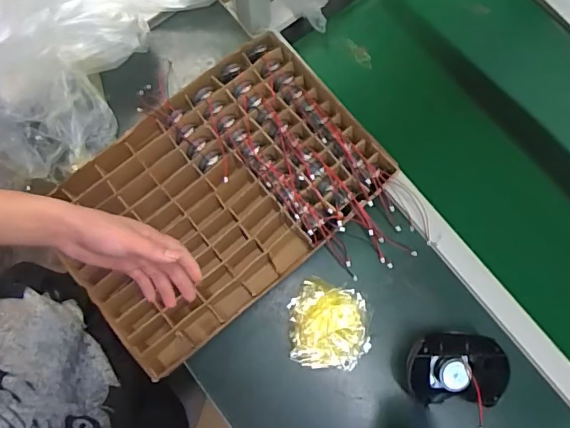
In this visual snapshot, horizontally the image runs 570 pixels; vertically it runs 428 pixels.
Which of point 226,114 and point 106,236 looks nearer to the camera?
point 106,236

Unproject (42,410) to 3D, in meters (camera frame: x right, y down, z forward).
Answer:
(-0.175, 0.141, 0.342)

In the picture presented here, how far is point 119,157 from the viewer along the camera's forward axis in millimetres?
706

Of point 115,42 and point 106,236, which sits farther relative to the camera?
point 115,42

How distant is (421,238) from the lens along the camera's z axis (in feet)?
2.38

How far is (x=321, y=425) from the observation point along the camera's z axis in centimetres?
68.7

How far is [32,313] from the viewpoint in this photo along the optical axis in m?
0.42

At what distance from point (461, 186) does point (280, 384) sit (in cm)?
51.2

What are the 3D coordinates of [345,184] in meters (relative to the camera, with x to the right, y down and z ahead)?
(0.088, -0.044, 0.695)

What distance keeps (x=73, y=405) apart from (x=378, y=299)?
0.46 meters

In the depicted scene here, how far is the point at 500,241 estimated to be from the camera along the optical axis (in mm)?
921

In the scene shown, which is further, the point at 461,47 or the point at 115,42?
the point at 461,47

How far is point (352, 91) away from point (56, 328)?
66.3cm

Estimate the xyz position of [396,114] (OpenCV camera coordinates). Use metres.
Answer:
(0.211, -0.188, 0.899)

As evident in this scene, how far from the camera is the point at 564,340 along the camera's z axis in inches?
34.43

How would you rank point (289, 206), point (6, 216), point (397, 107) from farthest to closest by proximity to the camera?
point (397, 107)
point (289, 206)
point (6, 216)

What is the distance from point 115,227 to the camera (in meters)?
0.48

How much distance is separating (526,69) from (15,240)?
0.85 m

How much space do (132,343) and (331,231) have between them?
0.32 metres

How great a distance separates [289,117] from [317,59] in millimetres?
182

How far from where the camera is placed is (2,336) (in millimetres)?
375

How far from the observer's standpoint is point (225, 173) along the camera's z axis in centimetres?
70.6

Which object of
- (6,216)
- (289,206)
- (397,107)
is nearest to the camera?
(6,216)
